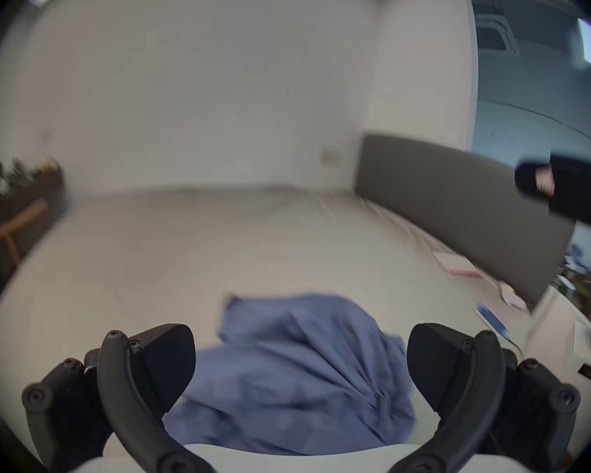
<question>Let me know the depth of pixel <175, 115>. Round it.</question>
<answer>Looks like 88 centimetres.</answer>
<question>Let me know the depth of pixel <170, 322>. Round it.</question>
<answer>I'd estimate 34 centimetres.</answer>
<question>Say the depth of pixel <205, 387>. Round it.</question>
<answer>Pixel <205, 387> sits about 24 centimetres away.</answer>
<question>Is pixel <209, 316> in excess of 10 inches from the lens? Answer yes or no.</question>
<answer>Yes.</answer>
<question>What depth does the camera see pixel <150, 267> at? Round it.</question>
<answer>About 46 centimetres.</answer>
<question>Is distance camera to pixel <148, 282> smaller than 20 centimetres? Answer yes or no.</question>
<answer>No.</answer>
